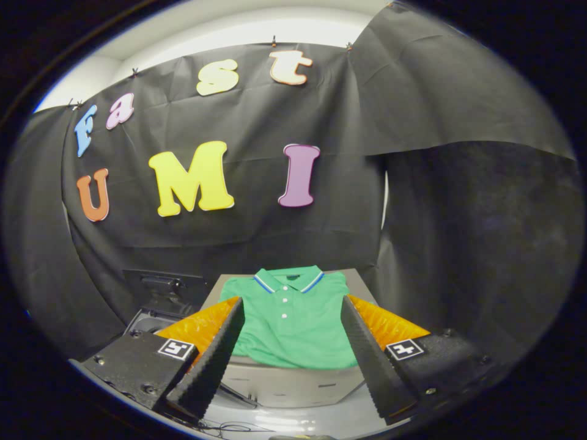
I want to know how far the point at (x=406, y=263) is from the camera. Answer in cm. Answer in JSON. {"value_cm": 61.6}
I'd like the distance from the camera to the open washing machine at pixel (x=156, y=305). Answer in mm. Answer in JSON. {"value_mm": 563}
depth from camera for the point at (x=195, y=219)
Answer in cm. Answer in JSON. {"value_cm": 80.7}
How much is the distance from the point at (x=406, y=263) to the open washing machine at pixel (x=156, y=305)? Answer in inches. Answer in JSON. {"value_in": 37.2}
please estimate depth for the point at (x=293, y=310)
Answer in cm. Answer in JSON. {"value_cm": 36.4}
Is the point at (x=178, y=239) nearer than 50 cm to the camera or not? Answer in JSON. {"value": false}
